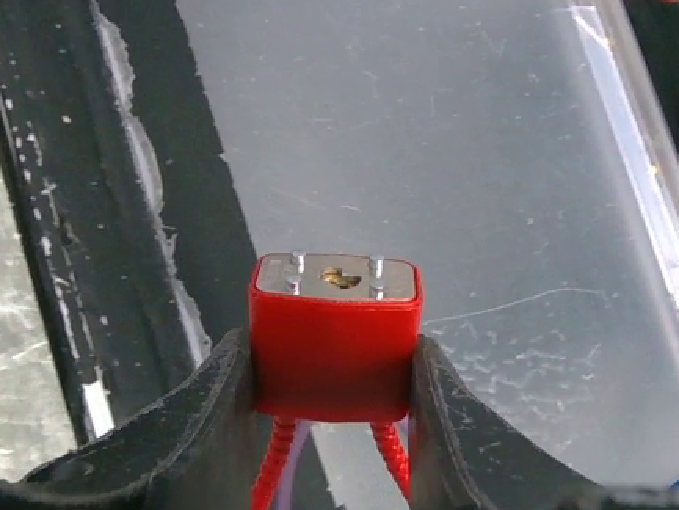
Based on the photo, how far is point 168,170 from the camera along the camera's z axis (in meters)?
0.41

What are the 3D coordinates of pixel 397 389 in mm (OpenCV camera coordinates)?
(12, 27, 133)

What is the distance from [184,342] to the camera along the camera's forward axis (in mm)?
394

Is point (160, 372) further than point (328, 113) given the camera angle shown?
No

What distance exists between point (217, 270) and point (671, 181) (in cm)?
47.6

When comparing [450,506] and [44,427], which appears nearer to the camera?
[450,506]

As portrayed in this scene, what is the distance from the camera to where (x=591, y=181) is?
594 mm

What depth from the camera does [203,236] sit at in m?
0.41

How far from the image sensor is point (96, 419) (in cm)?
36.5

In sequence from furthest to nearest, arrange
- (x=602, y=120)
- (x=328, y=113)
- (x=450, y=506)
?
(x=602, y=120) → (x=328, y=113) → (x=450, y=506)

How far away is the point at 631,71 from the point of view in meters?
0.67

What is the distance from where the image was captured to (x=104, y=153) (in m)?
0.40

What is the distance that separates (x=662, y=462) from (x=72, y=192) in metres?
0.50

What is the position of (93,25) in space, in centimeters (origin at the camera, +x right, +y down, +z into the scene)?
(-14.8, -13.8, 41.6)

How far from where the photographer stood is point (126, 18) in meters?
0.42

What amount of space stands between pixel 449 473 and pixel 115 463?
39 mm

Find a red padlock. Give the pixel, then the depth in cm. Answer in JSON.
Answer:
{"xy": [334, 338], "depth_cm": 12.9}

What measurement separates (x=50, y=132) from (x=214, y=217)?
0.10m
